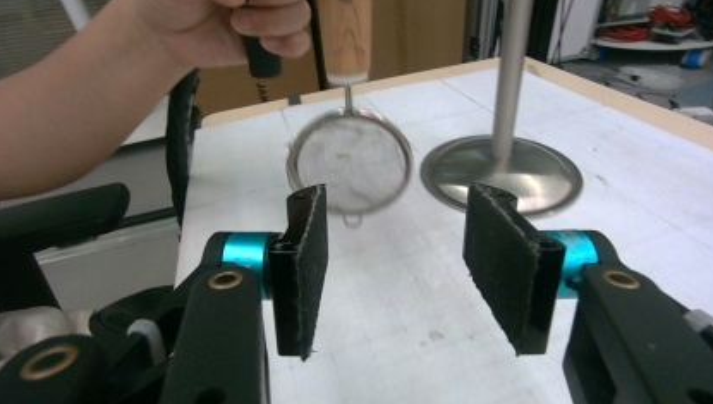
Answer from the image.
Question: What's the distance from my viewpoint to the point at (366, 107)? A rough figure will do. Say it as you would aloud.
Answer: Fifty-three centimetres.

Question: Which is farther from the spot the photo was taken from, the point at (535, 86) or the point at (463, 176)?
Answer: The point at (535, 86).

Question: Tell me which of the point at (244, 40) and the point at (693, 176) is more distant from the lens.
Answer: The point at (693, 176).

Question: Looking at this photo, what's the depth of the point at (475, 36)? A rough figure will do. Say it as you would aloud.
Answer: Two hundred fourteen centimetres.

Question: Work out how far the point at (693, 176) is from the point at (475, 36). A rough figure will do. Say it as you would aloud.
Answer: Two hundred eight centimetres.

